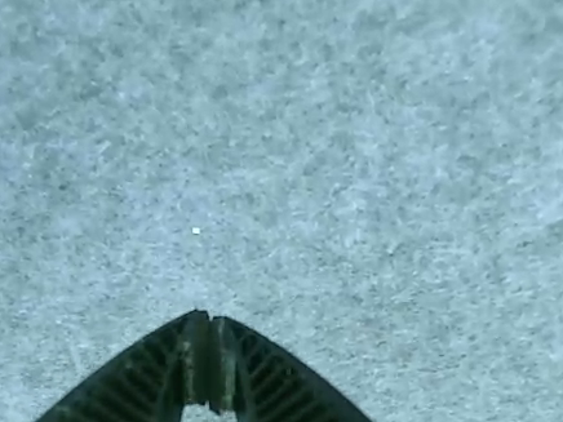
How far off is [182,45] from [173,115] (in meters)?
0.02

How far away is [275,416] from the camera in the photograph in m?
0.10

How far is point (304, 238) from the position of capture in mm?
160

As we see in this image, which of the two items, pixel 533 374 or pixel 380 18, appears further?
pixel 533 374

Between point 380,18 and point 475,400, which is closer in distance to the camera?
point 380,18

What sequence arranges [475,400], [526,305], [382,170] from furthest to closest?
[475,400]
[526,305]
[382,170]

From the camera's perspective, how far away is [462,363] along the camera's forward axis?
186 millimetres

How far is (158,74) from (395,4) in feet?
0.18

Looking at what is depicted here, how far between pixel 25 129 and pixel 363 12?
0.09m

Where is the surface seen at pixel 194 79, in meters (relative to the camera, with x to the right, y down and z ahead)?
(-0.020, -0.031, 0.137)

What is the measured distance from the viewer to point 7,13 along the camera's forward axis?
0.424 ft

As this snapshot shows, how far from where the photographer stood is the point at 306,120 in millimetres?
141

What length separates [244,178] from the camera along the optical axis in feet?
0.49

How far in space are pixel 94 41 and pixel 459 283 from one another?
0.381 feet

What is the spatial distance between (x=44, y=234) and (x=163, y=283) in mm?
36

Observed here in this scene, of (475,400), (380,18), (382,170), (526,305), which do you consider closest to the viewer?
(380,18)

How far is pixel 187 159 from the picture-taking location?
0.15m

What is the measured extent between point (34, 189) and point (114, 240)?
0.083 ft

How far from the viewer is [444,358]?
185 mm

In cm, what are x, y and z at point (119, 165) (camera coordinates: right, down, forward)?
(-4.2, -1.2, 15.0)

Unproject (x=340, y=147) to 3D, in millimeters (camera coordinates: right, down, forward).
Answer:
(15, -16, 145)

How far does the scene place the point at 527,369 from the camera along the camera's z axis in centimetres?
18.6

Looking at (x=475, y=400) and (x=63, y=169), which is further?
(x=475, y=400)
